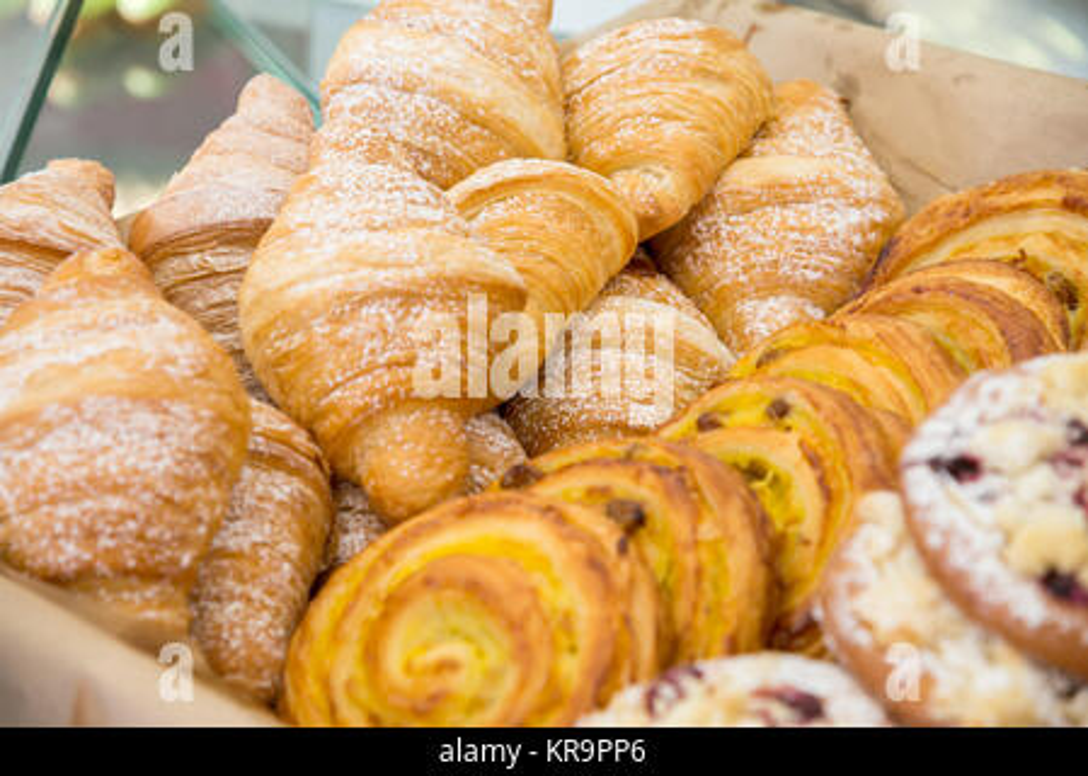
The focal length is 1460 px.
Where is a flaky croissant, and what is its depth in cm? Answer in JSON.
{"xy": [226, 209], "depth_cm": 54.4}
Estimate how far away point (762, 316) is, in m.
0.579
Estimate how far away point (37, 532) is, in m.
0.420
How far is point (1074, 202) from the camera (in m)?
0.508
